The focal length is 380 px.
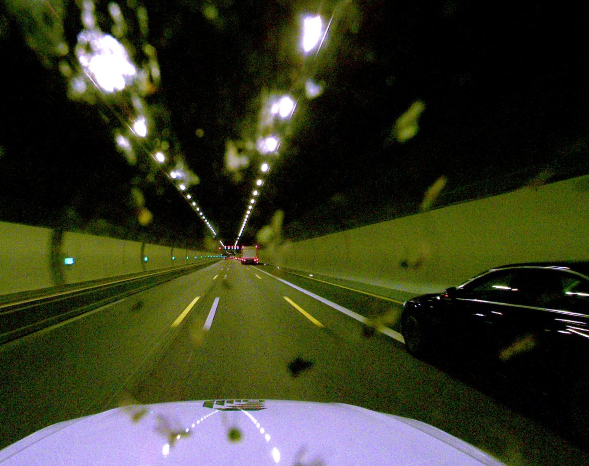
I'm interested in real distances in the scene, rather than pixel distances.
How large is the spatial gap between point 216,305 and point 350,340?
5684mm

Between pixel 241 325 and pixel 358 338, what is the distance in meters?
2.53

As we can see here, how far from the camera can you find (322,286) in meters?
19.2

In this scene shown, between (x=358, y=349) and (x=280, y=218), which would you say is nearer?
(x=358, y=349)

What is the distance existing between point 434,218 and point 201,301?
28.0 feet

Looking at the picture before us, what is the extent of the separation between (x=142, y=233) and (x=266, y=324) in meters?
31.5

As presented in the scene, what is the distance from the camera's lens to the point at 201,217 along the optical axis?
54733mm

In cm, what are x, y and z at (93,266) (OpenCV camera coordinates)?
(-1375, 222, 2410)

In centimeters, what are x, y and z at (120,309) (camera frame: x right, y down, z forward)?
(-520, 222, 1054)

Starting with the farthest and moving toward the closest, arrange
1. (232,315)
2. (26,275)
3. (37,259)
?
(37,259) > (26,275) > (232,315)

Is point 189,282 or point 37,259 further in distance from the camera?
point 189,282

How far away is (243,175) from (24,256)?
17625 millimetres

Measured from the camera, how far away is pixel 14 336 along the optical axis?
21.2 feet

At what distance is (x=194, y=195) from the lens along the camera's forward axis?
3775cm

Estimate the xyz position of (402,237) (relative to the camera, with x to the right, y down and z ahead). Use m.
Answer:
(4.35, 0.19, 17.05)

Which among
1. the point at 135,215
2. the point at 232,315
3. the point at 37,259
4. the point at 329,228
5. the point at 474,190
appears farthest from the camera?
the point at 135,215

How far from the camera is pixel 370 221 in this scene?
19.9 m

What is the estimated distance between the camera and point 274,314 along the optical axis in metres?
9.94

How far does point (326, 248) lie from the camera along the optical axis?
97.9ft

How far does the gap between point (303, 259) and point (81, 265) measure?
2217 centimetres

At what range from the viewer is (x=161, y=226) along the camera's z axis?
4188cm

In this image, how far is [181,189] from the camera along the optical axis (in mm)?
33082

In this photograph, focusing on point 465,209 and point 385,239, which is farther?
point 385,239
